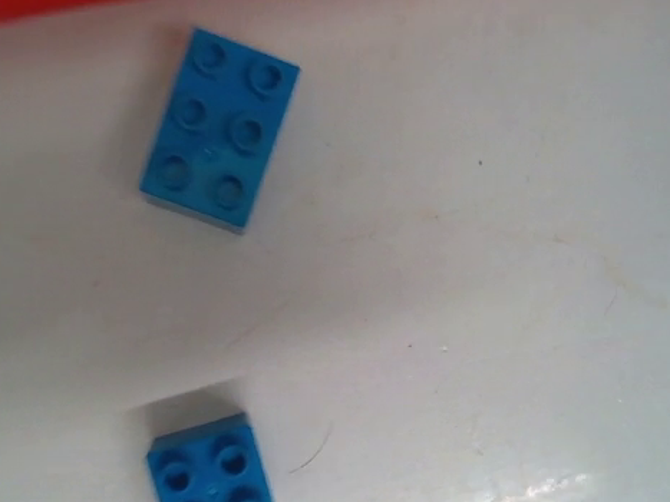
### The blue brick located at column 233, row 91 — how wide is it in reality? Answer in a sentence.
Side to side, the width of the blue brick located at column 233, row 91 is about 0.031 m.

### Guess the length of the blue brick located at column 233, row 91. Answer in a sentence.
Tip to tip, the blue brick located at column 233, row 91 measures about 0.048 m.

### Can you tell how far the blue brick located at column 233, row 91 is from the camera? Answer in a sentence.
The distance between the lens and the blue brick located at column 233, row 91 is 0.155 m.

